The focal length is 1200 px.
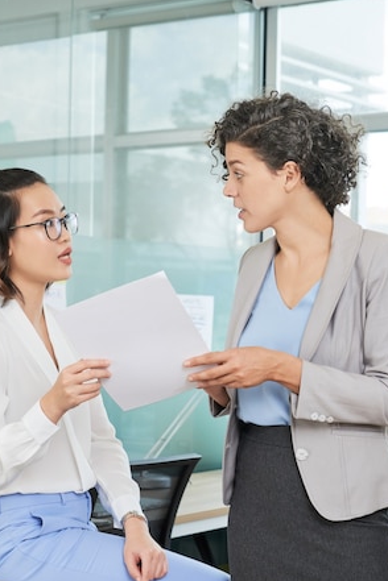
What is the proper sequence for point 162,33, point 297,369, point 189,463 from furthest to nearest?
point 162,33, point 189,463, point 297,369

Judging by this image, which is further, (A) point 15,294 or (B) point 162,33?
(B) point 162,33

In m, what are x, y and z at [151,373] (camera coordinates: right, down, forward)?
(-0.08, 0.16, 2.26)

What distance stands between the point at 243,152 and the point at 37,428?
696 millimetres

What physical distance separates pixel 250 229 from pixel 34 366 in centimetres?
52

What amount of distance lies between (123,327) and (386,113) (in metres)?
3.91

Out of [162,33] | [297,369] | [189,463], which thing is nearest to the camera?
[297,369]

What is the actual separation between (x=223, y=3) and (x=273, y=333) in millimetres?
3873

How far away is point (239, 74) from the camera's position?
6.09 meters

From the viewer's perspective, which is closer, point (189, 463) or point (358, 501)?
point (358, 501)

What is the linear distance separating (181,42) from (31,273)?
3.31m

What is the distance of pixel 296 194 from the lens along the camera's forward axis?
7.93 ft

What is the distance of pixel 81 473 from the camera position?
2.41m

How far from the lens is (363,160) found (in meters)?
2.51

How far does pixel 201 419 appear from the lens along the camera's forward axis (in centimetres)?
568

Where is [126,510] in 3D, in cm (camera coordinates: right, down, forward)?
(-14, 46, 250)

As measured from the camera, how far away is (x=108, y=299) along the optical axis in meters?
2.13

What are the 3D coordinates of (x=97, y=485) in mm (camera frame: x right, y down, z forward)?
(-211, 425, 2599)

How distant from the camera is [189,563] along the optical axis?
2.39 m

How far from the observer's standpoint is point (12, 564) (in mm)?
2250

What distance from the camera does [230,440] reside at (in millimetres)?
2382

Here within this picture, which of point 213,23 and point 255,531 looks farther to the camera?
point 213,23

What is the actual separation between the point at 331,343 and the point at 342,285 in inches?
4.6
